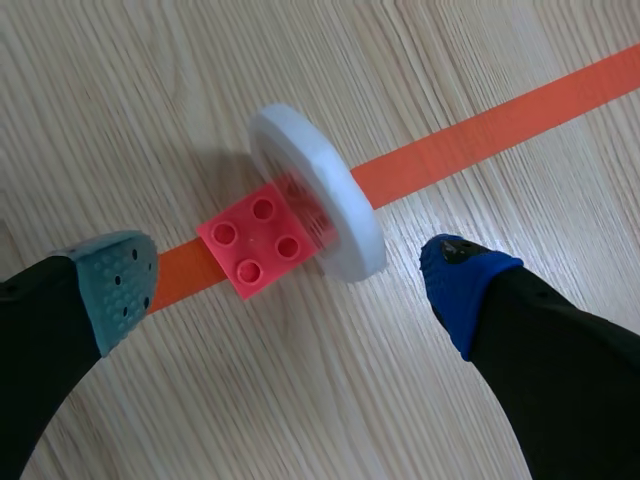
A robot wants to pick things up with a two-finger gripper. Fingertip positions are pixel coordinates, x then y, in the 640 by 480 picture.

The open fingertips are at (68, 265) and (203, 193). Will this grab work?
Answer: No

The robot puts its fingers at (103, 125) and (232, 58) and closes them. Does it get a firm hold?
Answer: No

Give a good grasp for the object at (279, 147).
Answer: [[271, 224], [359, 168]]

